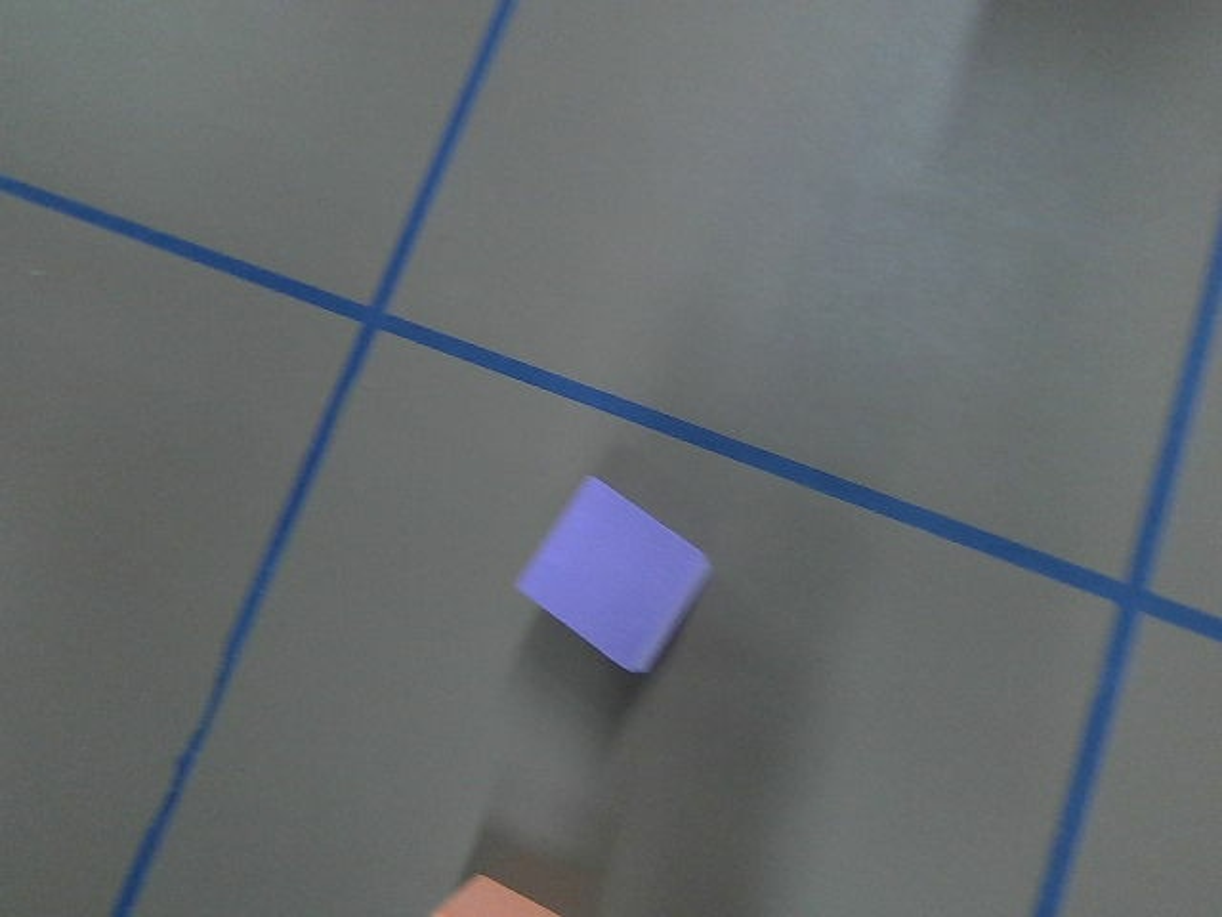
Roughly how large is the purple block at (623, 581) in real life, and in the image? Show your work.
Actual span ≈ 7.0 cm
Endpoints: (550, 531), (679, 620)
Apparent span = √((679 - 550)² + (620 - 531)²) = 157 px
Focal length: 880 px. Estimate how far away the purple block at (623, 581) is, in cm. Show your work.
Distance from the camera = focal length · actual span / apparent span = 880 · 7.0 / 157 = 39.2 cm
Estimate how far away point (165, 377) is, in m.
0.51
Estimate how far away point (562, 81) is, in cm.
51.4
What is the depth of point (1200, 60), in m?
0.45
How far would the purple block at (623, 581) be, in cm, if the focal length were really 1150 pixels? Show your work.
Distance from the camera = focal length · actual span / apparent span = 1150 · 7.0 / 157 = 51.3 cm
